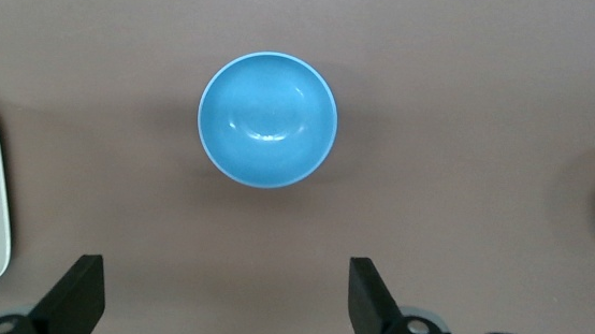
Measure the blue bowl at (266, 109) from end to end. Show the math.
Actual size ≈ 13.5 cm
Edge pixels: (198, 119), (336, 119)
Apparent size = 336 - 198 = 138 px
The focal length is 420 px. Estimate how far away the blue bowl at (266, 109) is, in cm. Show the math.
Depth = focal length * actual size / apparent size = 420 * 13.5 / 138 = 41.1 cm
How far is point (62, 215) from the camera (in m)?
0.484
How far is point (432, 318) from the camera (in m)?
0.492
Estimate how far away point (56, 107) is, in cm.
46.0
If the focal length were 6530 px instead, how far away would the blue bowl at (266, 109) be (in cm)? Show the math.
Depth = focal length * actual size / apparent size = 6530 * 13.5 / 138 = 638.8 cm
